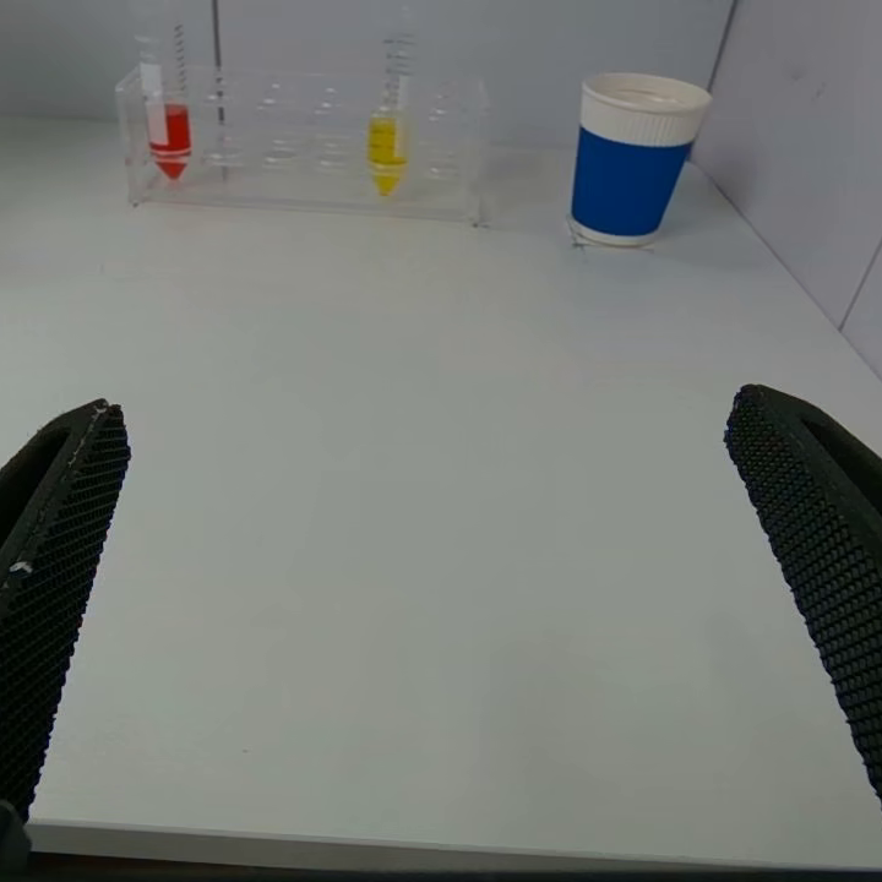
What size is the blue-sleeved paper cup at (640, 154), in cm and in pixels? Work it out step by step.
Actual size ≈ 11.0 cm
Edge pixels: (631, 245), (648, 75)
Size in pixels = √((648 - 631)² + (245 - 75)²) = 171 px
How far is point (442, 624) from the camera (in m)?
0.265
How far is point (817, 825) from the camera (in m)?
0.216
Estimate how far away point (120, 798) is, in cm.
21.3
